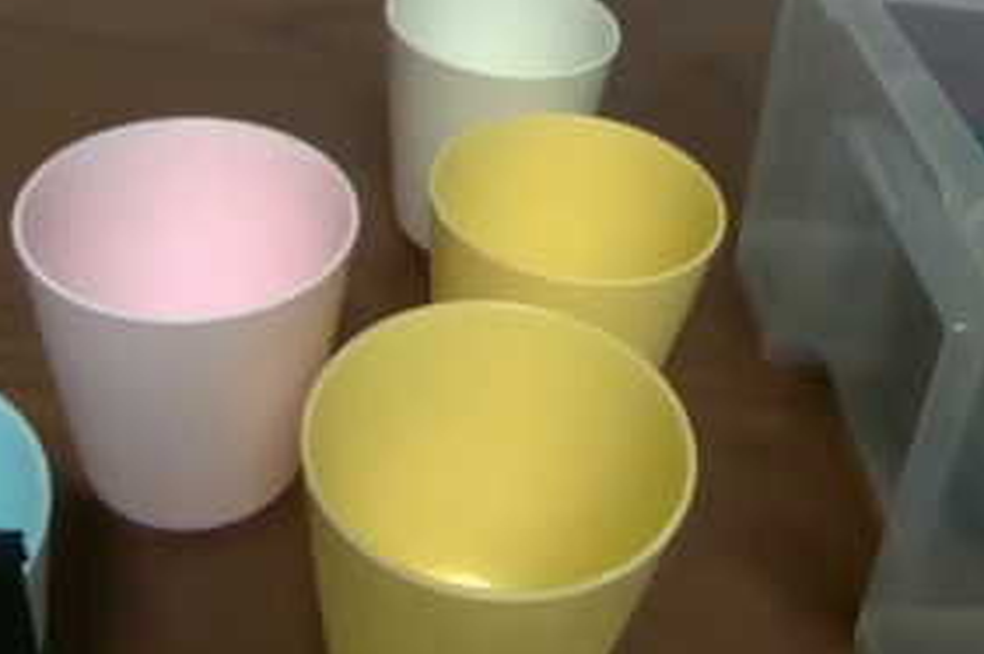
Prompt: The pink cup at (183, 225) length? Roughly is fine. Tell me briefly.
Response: About 10 centimeters.

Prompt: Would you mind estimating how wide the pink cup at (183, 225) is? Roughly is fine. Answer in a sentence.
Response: I'd put it at 7 centimeters.

